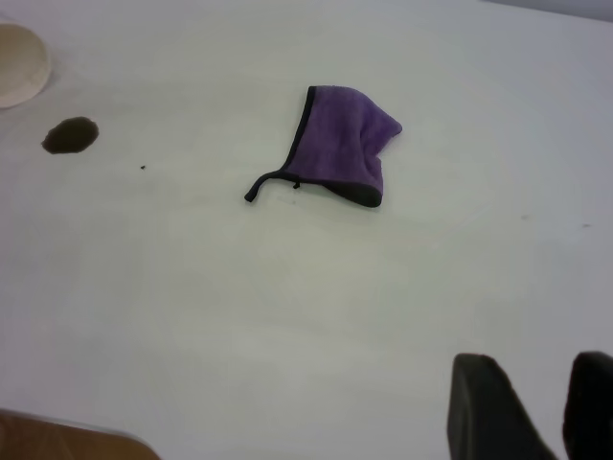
In a pixel editor, which arrow, left or right, would you hold to drag a marker placed on the rag over to the stain? Left.
Swinging the camera to the left, is the stain lost from view later or earlier than the middle of the current shot? Later.
